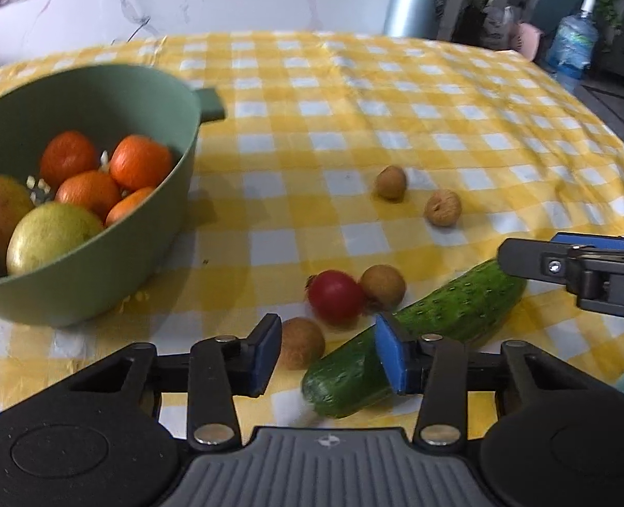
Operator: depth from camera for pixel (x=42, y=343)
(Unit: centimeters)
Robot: ~18.1 cm
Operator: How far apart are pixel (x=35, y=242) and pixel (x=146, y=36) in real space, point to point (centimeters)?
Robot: ~163.7 cm
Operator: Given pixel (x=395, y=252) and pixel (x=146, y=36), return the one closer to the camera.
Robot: Pixel (x=395, y=252)
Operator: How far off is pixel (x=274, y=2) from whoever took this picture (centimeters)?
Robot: ~141.6 cm
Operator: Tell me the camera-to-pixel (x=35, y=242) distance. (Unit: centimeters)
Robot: ~15.5 cm
